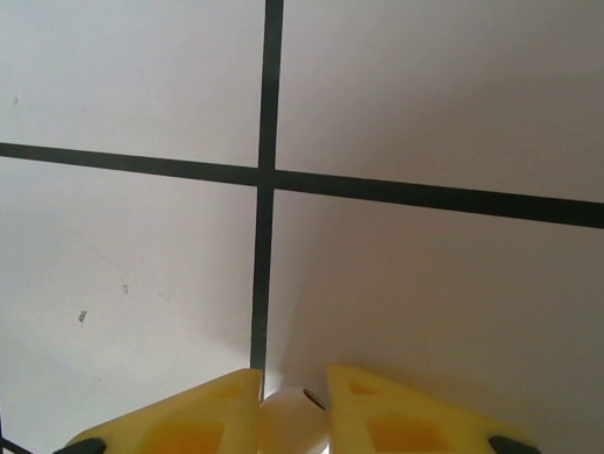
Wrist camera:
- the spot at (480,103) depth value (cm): 7.6
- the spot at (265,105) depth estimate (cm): 9.2
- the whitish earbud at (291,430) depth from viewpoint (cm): 9.1
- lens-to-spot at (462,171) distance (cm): 7.9
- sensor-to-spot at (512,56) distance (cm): 7.3
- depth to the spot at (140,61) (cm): 10.3
